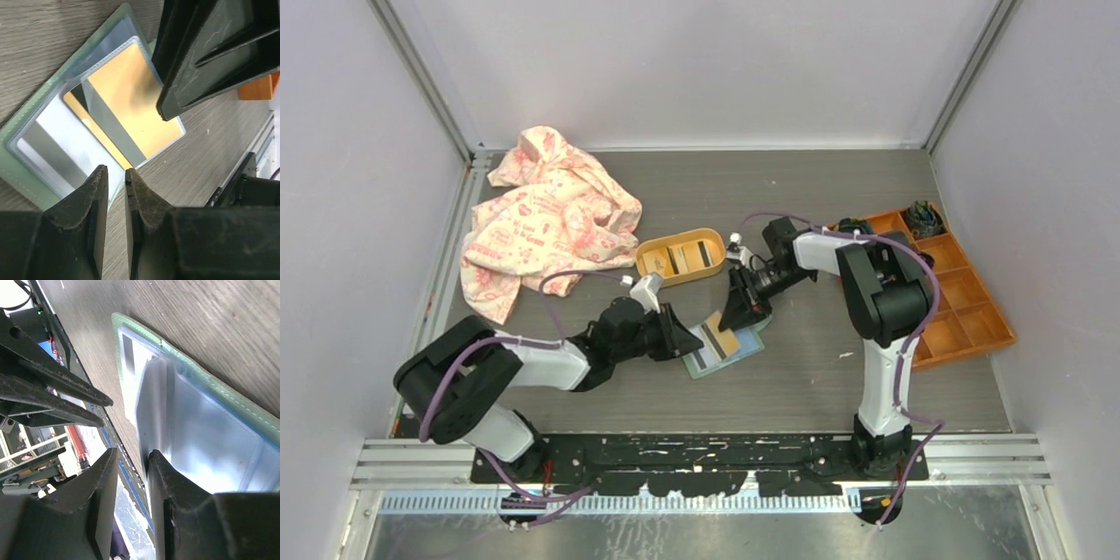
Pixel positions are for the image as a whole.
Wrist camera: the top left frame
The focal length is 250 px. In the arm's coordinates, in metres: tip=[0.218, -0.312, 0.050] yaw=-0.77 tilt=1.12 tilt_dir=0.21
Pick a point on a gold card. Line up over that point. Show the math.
Gold card: at (135, 99)
Spot straight below the gripper: (85, 167)
Gap right in the picture ~ 0.020 m
Gap up in the picture ~ 0.046 m
Picture right, in the arm's axes = (cos(yaw), sin(yaw)) = (cos(-0.77), sin(-0.77)) = (0.718, -0.696)
Picture up, in the arm's axes = (-sin(yaw), cos(yaw)) = (0.696, 0.718)
Move = gap right * picture right + gap up * picture up = 0.020 * (0.718, -0.696) + 0.046 * (0.696, 0.718) = (0.046, 0.019) m
Target = tip + move = (0.218, -0.312) + (0.046, 0.019) = (0.264, -0.293) m
Distance to move = sqrt(0.046**2 + 0.019**2) = 0.050 m
Lined up before moving (within 0.02 m)? 0.050 >= 0.02, so no
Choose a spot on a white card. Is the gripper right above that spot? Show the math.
White card: at (59, 140)
Spot straight below the gripper: (85, 167)
Gap right in the picture ~ -0.021 m
Gap up in the picture ~ 0.019 m
Picture right, in the arm's axes = (cos(yaw), sin(yaw)) = (cos(-0.77), sin(-0.77)) = (0.718, -0.696)
Picture up, in the arm's axes = (-sin(yaw), cos(yaw)) = (0.696, 0.718)
Move = gap right * picture right + gap up * picture up = -0.021 * (0.718, -0.696) + 0.019 * (0.696, 0.718) = (-0.002, 0.028) m
Target = tip + move = (0.218, -0.312) + (-0.002, 0.028) = (0.216, -0.284) m
Distance to move = sqrt((-0.002)**2 + 0.028**2) = 0.028 m
Lined up (within 0.02 m)? 0.028 >= 0.02, so no
